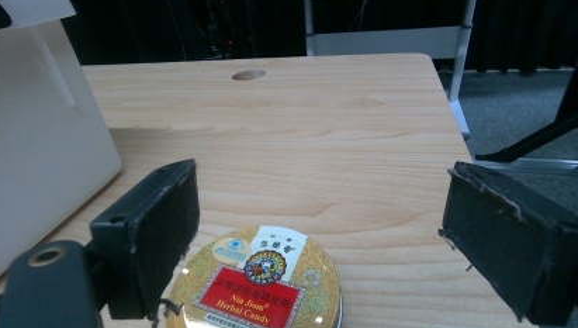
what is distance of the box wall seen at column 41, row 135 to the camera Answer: roughly 18 centimeters
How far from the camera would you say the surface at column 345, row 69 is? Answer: roughly 42 centimeters
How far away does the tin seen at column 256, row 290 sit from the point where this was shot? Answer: roughly 12 centimeters
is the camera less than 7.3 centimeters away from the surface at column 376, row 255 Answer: nope
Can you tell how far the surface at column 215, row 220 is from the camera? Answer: roughly 19 centimeters
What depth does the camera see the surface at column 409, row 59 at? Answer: roughly 42 centimeters
